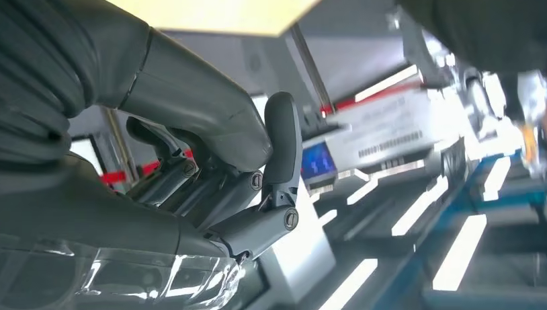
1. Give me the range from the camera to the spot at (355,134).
about 7583 millimeters
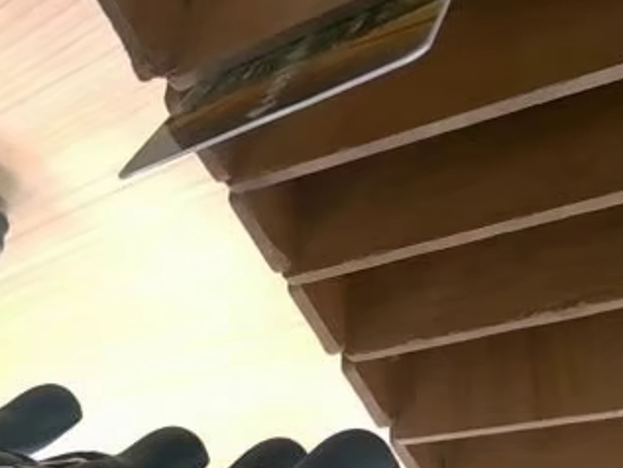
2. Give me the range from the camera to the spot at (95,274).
about 398 millimeters
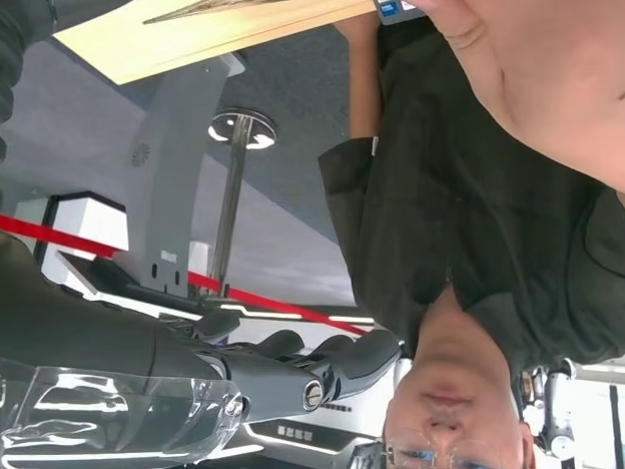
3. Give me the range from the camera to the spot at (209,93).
about 1687 millimeters
